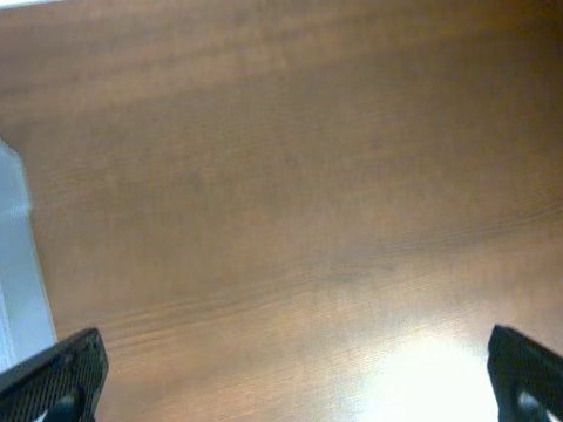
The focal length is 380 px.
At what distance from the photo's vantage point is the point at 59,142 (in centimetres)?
42.9

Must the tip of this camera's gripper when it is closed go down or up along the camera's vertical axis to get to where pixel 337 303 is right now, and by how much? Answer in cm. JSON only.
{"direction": "down", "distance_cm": 6.9}

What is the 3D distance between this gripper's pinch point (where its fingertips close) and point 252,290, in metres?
0.330

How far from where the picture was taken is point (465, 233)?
45.7cm

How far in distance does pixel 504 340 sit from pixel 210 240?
0.365 metres

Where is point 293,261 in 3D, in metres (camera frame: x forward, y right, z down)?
(0.429, 0.014, 0.057)

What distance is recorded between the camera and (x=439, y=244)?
0.451 metres

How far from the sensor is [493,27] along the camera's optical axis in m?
0.523

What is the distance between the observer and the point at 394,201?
0.456m

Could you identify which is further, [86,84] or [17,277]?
[86,84]

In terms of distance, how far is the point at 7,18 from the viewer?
452 mm

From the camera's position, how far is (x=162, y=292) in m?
0.409

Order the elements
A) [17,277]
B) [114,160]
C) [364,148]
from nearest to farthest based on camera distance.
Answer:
[17,277] → [114,160] → [364,148]

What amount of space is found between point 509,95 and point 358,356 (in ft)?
1.301

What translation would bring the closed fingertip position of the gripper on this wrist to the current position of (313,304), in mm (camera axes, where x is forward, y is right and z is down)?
(328, 34, 69)

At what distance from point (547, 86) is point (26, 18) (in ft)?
2.215

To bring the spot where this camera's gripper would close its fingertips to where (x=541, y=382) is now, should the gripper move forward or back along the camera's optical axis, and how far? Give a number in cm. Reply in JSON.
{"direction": "back", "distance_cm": 2.3}

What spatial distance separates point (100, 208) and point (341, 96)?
0.314 metres

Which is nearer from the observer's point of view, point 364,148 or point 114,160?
point 114,160

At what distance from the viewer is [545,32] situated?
0.530 meters

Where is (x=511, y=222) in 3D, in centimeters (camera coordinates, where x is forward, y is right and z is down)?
(46.7, 28.7, 1.4)

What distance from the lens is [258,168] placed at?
0.447 meters

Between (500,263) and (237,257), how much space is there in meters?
0.316

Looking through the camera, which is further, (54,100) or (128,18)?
(128,18)

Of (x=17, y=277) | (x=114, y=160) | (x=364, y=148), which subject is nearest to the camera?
(x=17, y=277)

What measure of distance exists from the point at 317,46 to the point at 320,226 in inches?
9.26

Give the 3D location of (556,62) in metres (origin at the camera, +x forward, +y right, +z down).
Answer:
(0.522, 0.387, -0.209)
